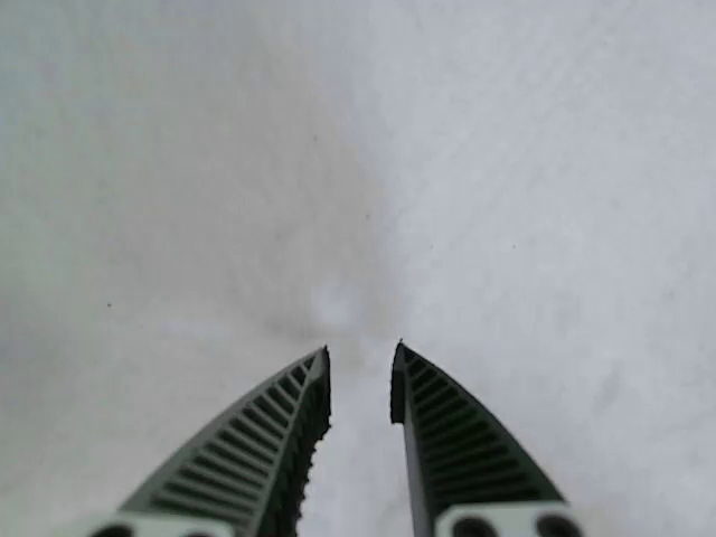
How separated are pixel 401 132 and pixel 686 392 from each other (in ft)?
0.40

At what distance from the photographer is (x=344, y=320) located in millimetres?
141

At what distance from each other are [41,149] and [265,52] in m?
0.06

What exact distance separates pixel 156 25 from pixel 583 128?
4.54 inches

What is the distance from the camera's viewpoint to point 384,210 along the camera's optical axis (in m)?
0.14

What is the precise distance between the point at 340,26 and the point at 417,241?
0.06 m

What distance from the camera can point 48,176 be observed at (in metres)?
0.13

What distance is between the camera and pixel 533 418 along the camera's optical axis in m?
0.15

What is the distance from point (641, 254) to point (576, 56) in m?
0.06

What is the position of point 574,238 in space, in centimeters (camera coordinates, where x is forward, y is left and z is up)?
(14.6, -6.2, 0.9)

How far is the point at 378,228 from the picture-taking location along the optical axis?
0.14 m

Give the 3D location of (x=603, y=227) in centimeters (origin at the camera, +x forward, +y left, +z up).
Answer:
(14.6, -7.1, 1.2)

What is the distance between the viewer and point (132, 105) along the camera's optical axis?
126 mm

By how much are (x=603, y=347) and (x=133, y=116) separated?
146 millimetres

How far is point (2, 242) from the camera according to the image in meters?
0.13

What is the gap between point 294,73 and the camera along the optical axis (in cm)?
12.9

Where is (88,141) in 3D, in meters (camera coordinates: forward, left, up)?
(0.125, 0.066, 0.032)

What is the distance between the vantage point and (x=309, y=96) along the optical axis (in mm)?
130
